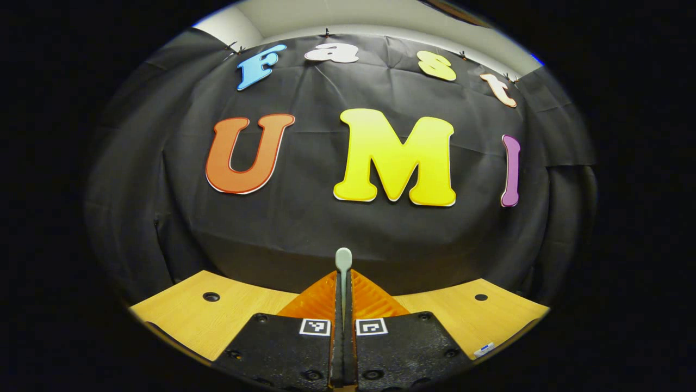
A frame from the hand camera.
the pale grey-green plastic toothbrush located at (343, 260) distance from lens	14.7 centimetres
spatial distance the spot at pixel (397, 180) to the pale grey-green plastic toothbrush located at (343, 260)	32.1 centimetres
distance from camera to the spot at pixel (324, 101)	43.2 centimetres
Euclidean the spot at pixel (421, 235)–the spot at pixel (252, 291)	49.6 centimetres
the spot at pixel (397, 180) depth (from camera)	41.4 centimetres
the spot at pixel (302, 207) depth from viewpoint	40.1 centimetres
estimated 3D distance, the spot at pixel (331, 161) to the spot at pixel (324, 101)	22.4 centimetres
